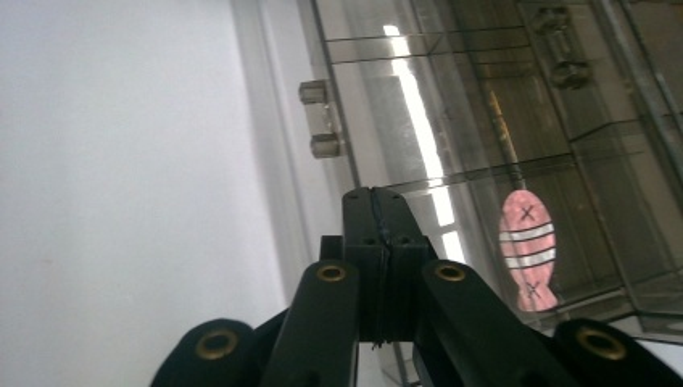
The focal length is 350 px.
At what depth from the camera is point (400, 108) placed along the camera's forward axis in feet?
0.714

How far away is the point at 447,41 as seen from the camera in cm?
21.3

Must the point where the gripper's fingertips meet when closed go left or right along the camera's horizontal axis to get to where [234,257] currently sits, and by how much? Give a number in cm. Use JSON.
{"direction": "left", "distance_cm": 6.0}

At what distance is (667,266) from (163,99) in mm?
228

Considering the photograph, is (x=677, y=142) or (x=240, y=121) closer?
(x=677, y=142)

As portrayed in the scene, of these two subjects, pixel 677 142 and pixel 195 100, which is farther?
pixel 195 100

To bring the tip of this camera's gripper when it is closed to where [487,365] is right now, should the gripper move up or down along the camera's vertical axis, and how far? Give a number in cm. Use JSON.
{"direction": "down", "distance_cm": 1.8}

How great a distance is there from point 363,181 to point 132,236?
118mm

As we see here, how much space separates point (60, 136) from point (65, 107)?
15 millimetres

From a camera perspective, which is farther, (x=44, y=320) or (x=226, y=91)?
(x=226, y=91)

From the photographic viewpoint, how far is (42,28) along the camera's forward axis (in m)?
0.174

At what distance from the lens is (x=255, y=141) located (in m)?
0.188

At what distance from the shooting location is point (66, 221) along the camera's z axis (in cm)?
15.5

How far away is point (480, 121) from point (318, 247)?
115mm

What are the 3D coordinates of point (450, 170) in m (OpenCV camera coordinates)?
(0.067, -0.014, 0.215)

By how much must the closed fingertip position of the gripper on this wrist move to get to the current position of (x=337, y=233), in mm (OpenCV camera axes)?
(-11, 14, 74)

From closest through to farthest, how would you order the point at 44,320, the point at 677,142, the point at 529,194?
the point at 677,142, the point at 44,320, the point at 529,194

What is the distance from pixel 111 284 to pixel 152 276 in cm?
1.6

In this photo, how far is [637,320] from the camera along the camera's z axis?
0.441ft

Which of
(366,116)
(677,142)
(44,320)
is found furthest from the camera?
(366,116)

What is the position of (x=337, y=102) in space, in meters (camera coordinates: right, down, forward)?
(-0.001, -0.039, 0.149)

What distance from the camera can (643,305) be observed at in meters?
0.132

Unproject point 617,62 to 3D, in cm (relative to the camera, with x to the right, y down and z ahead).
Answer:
(10.2, -4.8, 12.8)

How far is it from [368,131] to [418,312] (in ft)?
0.479

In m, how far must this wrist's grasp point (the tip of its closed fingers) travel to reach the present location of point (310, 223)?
0.076

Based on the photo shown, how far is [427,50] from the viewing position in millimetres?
232

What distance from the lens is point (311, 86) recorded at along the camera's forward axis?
15.1 cm
